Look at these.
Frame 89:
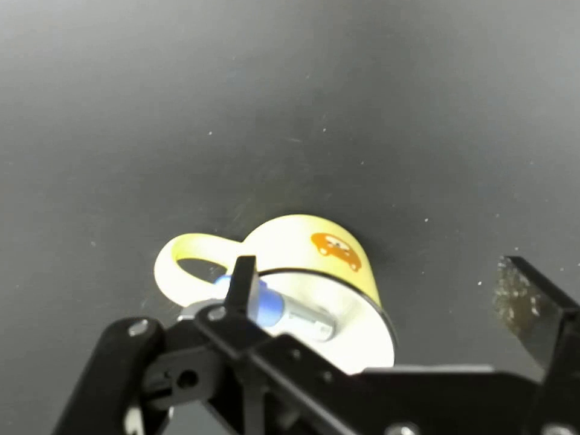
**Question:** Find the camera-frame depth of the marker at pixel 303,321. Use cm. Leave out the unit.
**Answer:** 20.3

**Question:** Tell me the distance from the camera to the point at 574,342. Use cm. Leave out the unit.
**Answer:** 9.6

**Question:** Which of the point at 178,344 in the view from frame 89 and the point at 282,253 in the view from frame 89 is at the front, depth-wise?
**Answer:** point at 178,344 in the view from frame 89

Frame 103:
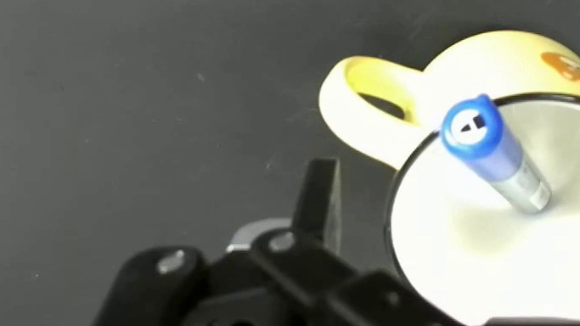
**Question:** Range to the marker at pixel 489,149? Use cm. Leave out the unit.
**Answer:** 16.0

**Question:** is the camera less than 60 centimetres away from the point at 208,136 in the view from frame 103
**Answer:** yes

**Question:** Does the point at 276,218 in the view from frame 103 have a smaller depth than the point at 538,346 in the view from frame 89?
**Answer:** no

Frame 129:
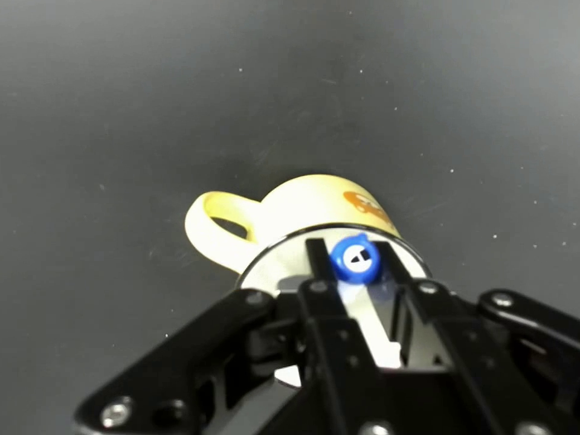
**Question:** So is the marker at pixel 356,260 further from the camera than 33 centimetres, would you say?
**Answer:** no

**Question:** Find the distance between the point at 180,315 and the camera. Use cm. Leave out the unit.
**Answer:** 30.9

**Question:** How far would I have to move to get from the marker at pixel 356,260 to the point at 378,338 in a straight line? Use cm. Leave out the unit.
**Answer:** 3.2

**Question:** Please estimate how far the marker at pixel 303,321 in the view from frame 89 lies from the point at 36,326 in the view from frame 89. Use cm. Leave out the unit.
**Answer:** 22.2

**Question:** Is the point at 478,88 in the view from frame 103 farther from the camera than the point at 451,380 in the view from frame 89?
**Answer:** yes

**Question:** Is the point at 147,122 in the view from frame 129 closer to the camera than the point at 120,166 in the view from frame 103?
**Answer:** yes

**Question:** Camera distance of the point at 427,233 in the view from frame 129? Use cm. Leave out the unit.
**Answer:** 28.9

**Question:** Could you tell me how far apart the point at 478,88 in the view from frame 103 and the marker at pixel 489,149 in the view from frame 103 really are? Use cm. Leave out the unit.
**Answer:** 4.5

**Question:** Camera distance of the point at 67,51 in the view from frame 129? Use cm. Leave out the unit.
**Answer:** 23.4

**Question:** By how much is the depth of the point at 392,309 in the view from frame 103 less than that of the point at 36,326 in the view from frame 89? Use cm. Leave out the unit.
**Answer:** 22.8

